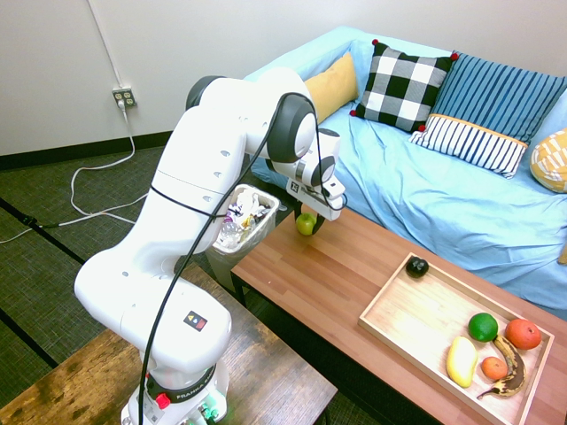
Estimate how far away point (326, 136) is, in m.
0.946
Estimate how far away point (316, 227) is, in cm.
113.0
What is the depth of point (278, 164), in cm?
94.4
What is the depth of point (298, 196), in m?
1.132
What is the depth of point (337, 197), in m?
1.041
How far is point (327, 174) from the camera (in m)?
0.942
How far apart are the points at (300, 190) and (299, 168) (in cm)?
20.1
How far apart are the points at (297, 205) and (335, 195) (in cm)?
18.3
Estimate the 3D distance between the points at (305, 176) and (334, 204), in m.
0.156
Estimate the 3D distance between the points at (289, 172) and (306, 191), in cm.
17.3
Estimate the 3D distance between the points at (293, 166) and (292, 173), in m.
0.024
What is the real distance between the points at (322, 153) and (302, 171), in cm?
7.2
